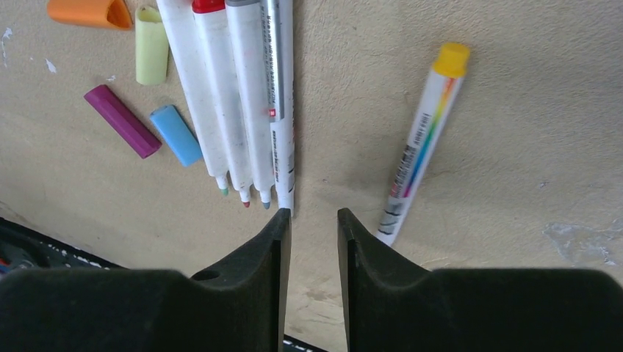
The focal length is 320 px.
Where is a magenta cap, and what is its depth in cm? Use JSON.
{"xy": [102, 99], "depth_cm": 15.4}
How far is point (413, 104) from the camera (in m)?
0.120
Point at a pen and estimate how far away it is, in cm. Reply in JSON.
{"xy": [447, 75], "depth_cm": 10.4}
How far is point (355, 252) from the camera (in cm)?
9.3
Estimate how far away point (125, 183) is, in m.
0.215
